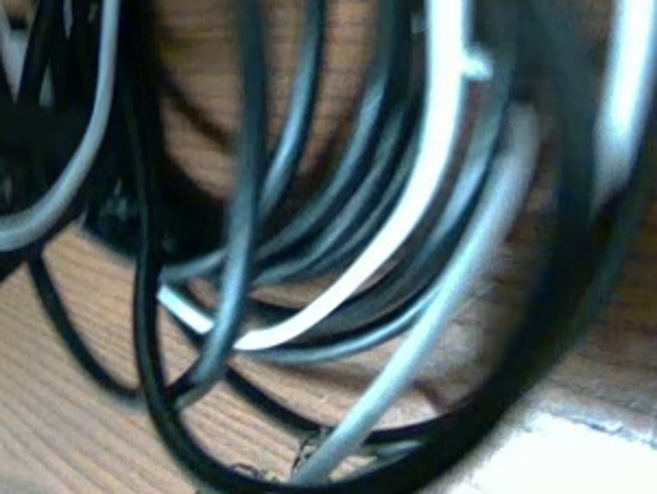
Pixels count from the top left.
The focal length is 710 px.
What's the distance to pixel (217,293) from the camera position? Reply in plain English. Around 6.0 in.
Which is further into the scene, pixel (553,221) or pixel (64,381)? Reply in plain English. That would be pixel (64,381).
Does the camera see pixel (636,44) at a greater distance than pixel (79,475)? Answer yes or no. no
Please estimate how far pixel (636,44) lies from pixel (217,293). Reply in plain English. It comes to 3.7 in.
